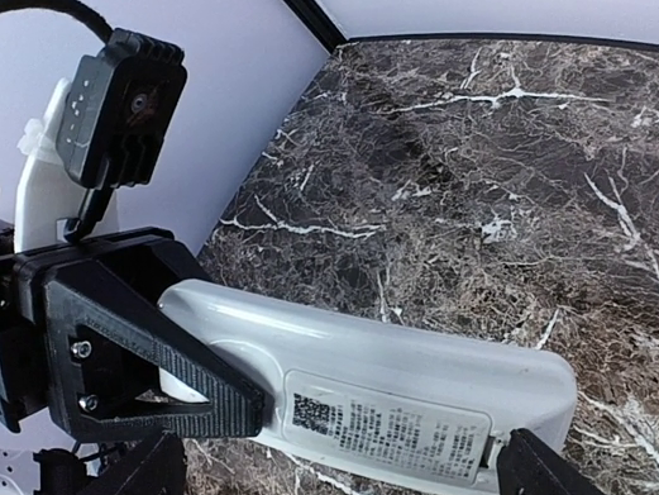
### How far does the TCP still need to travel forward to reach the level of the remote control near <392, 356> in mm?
approximately 21 mm

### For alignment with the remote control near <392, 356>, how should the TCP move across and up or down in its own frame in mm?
right: 12 mm; up: 14 mm

